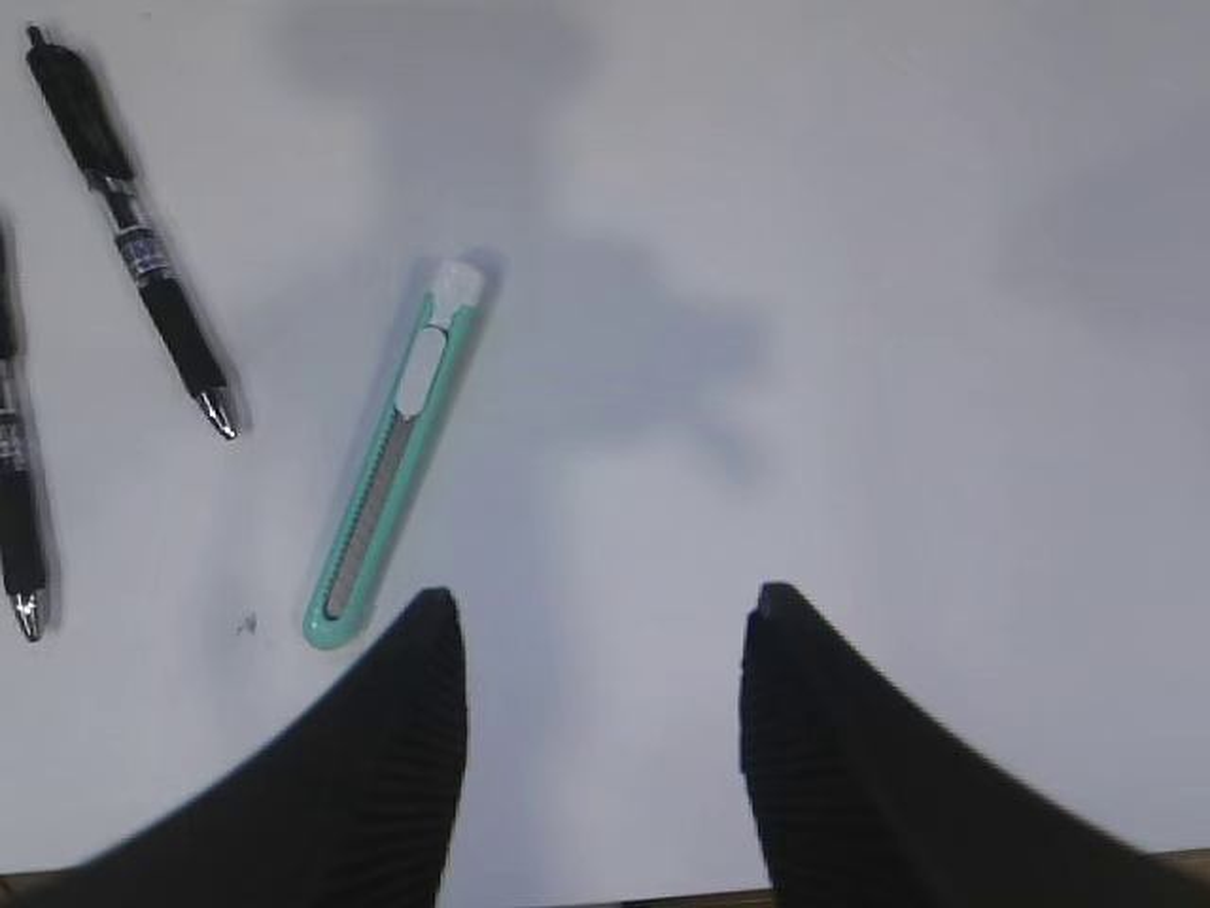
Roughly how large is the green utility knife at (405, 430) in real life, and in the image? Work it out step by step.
Actual size ≈ 12.8 cm
Edges: (325, 648), (468, 263)
Size in the image = √((468 - 325)² + (648 - 263)²) = 411 px
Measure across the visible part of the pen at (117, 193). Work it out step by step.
Actual size ≈ 13.9 cm
Edges: (48, 42), (230, 437)
Size in the image = √((230 - 48)² + (437 - 42)²) = 435 px
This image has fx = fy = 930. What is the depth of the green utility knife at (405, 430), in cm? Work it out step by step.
Distance from the camera = focal length · actual size / size in the image = 930 · 12.8 / 411 = 29.0 cm
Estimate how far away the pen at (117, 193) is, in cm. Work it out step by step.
Distance from the camera = focal length · actual size / size in the image = 930 · 13.9 / 435 = 29.7 cm
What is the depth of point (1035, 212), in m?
0.29
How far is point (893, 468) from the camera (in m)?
0.29
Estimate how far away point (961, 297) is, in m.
0.29
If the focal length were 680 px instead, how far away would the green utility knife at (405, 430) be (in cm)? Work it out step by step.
Distance from the camera = focal length · actual size / size in the image = 680 · 12.8 / 411 = 21.2 cm
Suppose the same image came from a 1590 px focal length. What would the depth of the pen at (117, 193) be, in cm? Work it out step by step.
Distance from the camera = focal length · actual size / size in the image = 1590 · 13.9 / 435 = 50.8 cm
